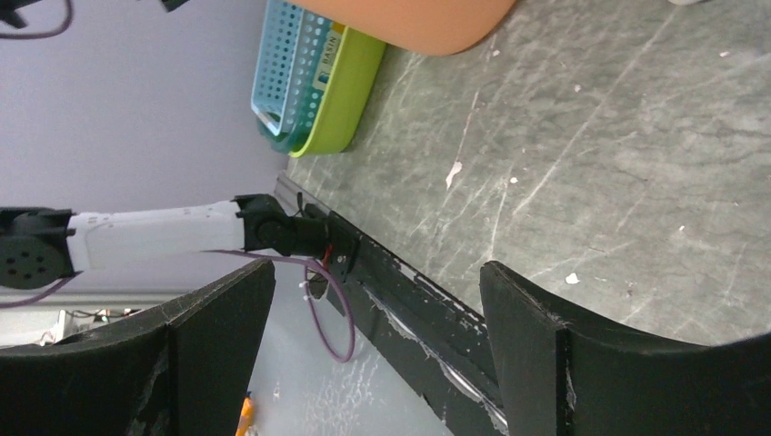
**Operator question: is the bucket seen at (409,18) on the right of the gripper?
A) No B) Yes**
B

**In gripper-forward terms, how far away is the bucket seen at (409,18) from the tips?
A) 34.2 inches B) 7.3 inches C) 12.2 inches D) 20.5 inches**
C

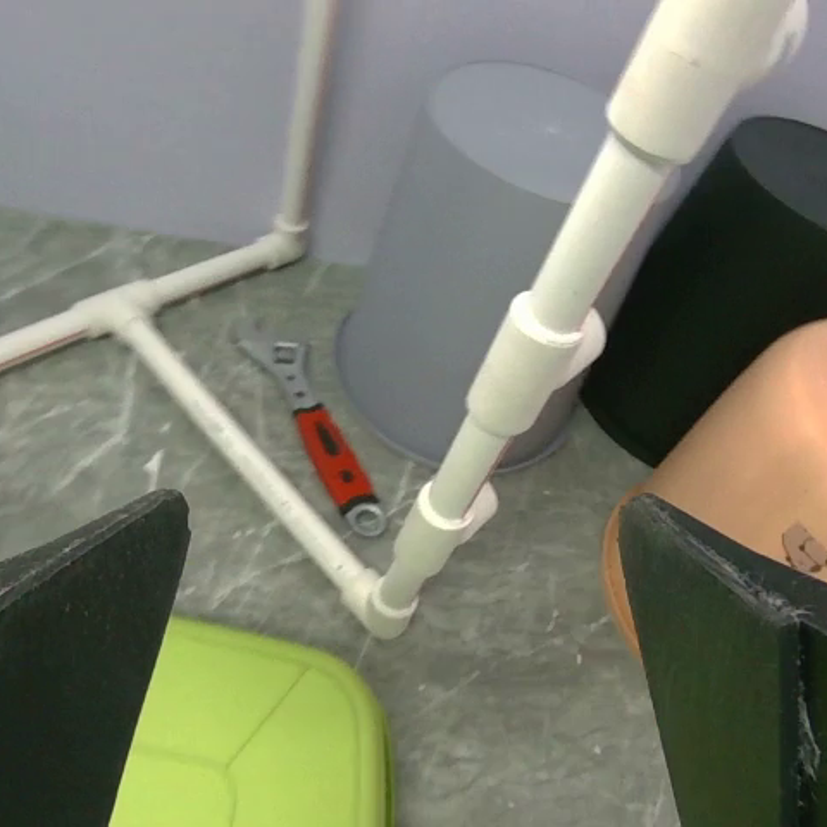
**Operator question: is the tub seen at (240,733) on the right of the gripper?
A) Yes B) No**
B

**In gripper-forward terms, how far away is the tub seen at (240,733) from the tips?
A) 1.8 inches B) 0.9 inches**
A

